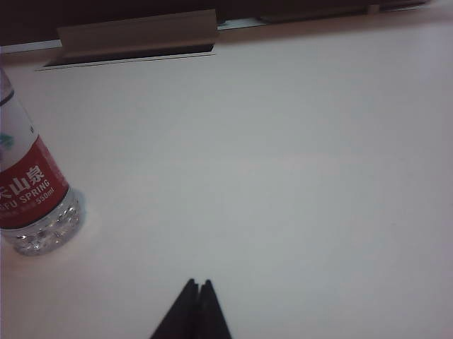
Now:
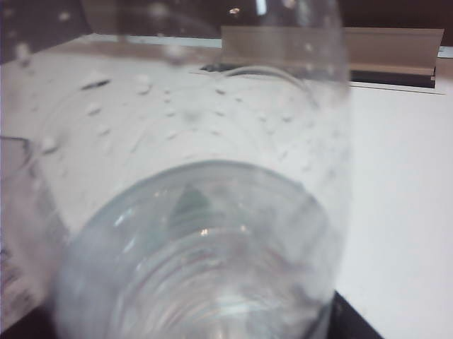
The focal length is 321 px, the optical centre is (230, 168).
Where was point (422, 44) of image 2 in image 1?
[205, 22]
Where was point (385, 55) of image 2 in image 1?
[184, 33]
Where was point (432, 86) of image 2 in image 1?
[210, 50]
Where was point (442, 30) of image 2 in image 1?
[214, 10]
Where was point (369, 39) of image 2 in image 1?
[169, 23]
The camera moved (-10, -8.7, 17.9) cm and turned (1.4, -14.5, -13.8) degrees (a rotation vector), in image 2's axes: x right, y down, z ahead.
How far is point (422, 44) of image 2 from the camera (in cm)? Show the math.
Match in image 1: (205, 22)
Lens distortion: small
Without the rotation = (205, 22) rotated by (-1.4, 14.5, 13.8) degrees = (321, 36)
Disparity in x = 321 - 422 = -101 px
Pixels from centre = 321 - 230 = 91 px
Depth = (focal length · move right - pixels from centre · move ahead) / disparity = (321 · (-10) - 91 · 17.9) / (-101) = (-3210 - 1628.9) / (-101) = -4838.9 / (-101) = 47.9 cm
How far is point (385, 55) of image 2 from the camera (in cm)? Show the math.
Match in image 1: (184, 33)
Lens distortion: small
Without the rotation = (184, 33) rotated by (-1.4, 14.5, 13.8) degrees = (298, 44)
Disparity in x = 298 - 385 = -87 px
Pixels from centre = 298 - 230 = 68 px
Depth = (focal length · move right - pixels from centre · move ahead) / disparity = (321 · (-10) - 68 · 17.9) / (-87) = (-3210 - 1217.2) / (-87) = -4427.2 / (-87) = 50.9 cm
